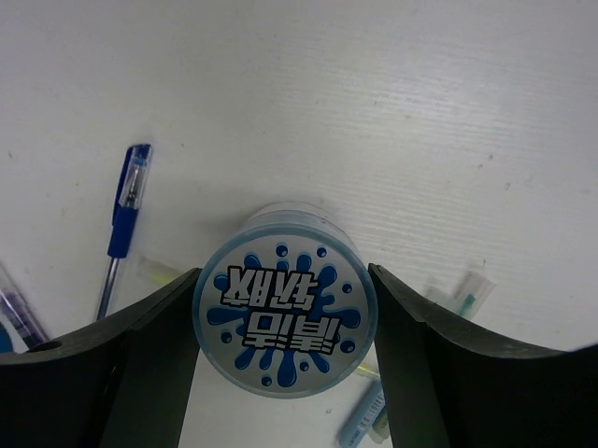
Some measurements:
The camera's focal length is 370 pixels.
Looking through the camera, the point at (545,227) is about 21 cm away.
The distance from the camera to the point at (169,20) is 19 cm.
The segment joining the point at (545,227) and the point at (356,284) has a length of 15 cm.
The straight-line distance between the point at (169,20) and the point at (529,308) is 26 cm.
